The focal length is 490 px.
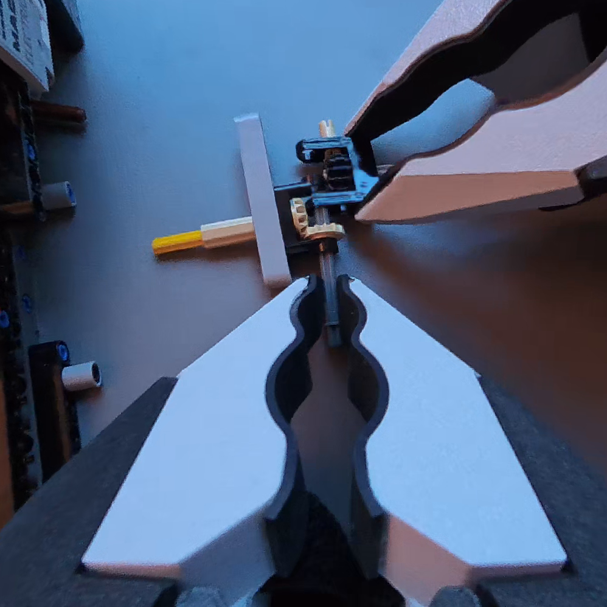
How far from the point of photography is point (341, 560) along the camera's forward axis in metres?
0.135

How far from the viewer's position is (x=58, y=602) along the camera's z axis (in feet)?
0.195

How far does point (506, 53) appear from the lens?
13.6cm

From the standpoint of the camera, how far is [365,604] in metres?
0.131

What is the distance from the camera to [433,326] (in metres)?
0.154

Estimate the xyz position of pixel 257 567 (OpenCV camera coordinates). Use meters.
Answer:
(-0.006, 0.038, 0.068)

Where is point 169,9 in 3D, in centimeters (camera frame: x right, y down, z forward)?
(-4.4, -9.9, 17.9)

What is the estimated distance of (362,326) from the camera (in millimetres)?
111

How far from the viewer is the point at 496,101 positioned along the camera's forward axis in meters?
0.176

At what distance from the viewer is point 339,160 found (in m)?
0.155

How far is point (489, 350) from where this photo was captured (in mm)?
152
